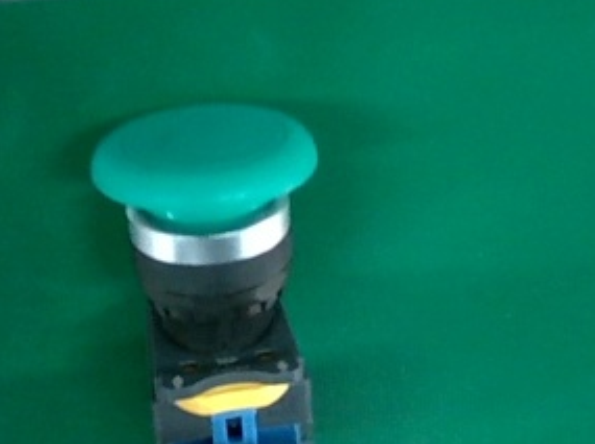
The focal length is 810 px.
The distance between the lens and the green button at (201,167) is 0.145m.
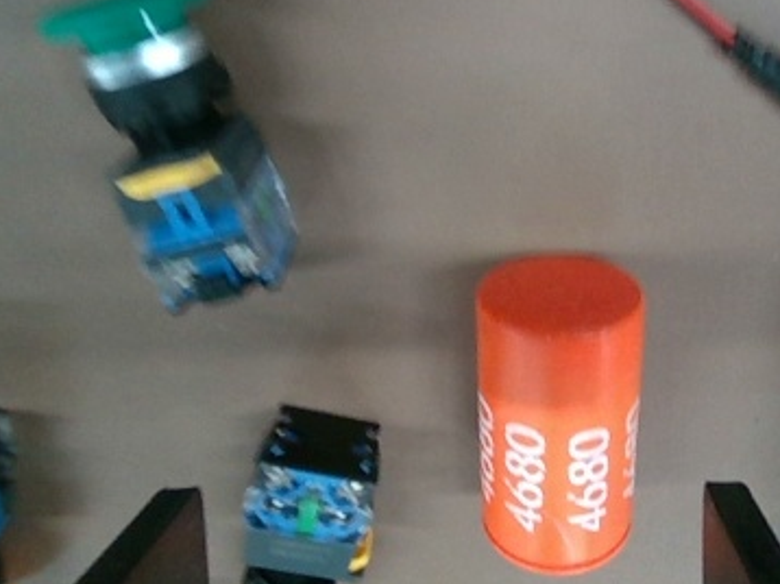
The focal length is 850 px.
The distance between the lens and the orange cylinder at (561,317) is 0.220m.
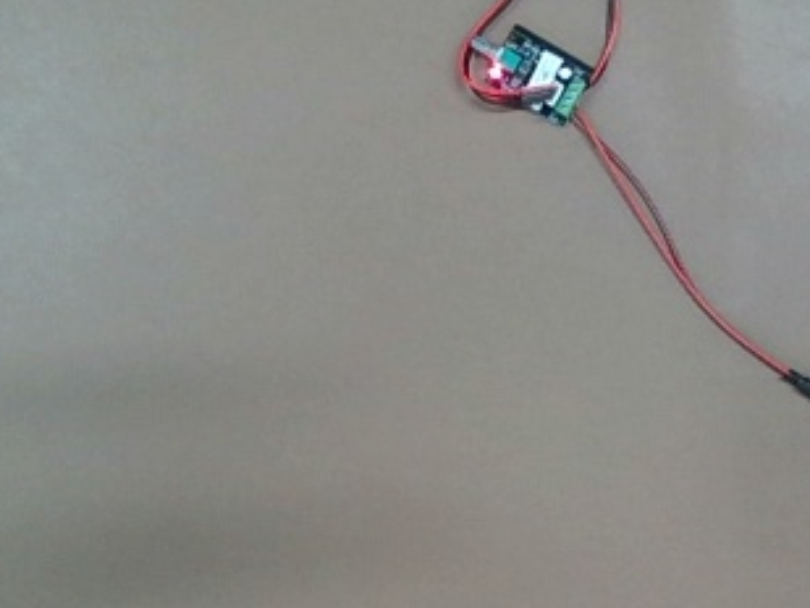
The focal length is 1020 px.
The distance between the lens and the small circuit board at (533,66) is 0.542m.
